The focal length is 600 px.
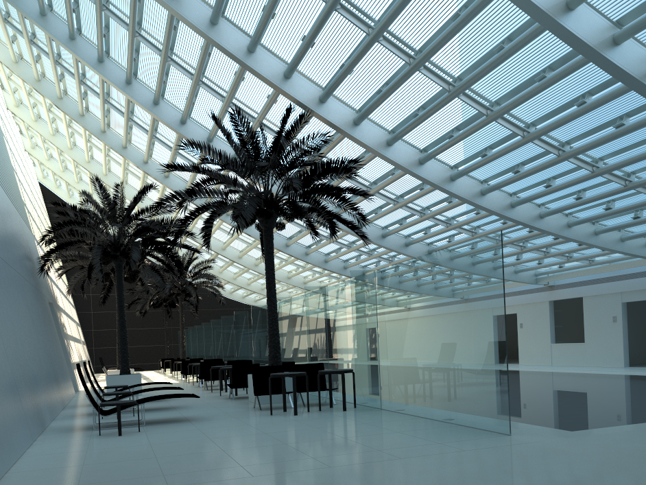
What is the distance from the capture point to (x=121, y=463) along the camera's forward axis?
6.71m

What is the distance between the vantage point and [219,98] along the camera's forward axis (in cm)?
1735

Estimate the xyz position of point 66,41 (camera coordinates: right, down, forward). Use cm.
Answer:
(-759, -584, 1918)

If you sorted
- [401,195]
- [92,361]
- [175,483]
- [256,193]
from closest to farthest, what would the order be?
1. [175,483]
2. [256,193]
3. [401,195]
4. [92,361]

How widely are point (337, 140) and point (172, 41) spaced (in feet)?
16.5

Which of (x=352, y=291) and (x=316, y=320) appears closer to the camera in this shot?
(x=352, y=291)

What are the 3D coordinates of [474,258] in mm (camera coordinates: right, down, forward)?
(2093, 221, 8332)

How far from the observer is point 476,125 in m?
13.2

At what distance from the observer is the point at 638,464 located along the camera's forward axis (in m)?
5.40

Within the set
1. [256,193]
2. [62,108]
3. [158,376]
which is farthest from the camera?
[158,376]

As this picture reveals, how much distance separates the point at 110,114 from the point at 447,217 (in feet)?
44.5

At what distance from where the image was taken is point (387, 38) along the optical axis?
12.2 meters

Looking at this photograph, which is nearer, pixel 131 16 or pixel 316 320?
pixel 316 320

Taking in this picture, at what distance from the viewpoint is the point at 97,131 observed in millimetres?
24960

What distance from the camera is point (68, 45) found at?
19.2 m

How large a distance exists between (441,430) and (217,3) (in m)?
10.0

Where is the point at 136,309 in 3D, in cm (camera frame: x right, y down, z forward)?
(-1188, 428, 3818)

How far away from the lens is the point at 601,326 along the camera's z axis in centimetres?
2128

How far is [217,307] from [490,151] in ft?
106

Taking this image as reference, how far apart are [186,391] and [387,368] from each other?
9.76m

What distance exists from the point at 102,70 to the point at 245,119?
7.99 m

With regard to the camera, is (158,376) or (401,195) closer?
(401,195)

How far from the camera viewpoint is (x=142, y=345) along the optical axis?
4171 cm
